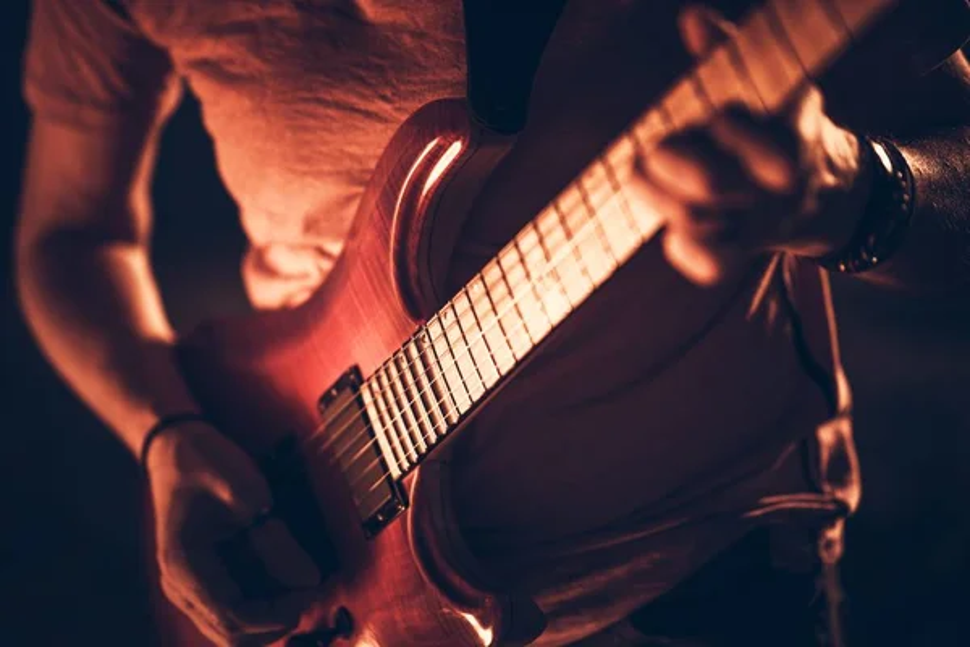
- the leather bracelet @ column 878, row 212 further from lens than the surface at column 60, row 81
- no
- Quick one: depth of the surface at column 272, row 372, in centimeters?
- I'd estimate 84.1 cm.
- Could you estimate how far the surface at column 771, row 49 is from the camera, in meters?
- 0.524 m or so.
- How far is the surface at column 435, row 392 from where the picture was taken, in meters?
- 0.677 m or so.
